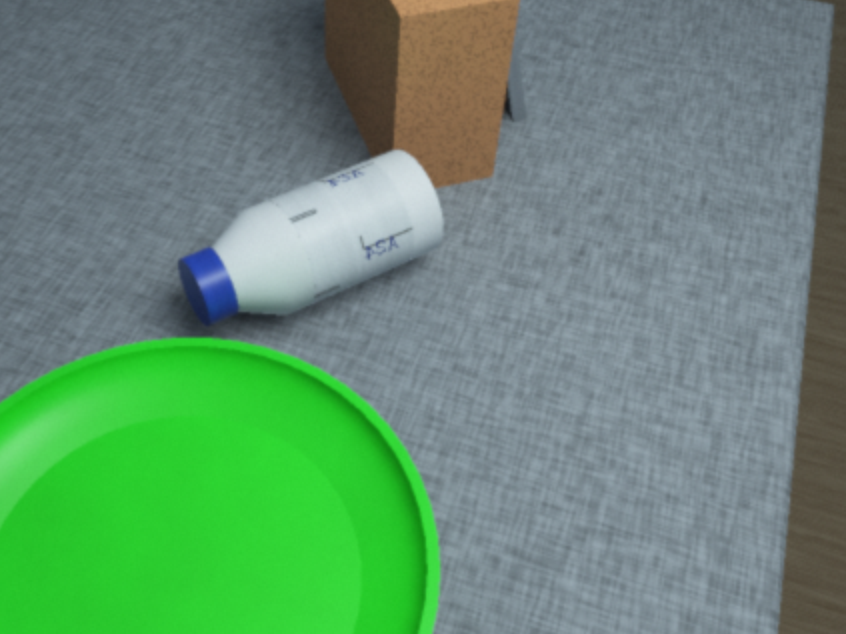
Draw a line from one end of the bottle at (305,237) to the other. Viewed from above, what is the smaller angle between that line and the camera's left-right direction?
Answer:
34°
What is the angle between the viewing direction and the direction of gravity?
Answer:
39°
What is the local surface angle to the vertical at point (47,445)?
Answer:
67°
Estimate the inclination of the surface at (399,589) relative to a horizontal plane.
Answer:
30°
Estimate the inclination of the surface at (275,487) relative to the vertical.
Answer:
90°
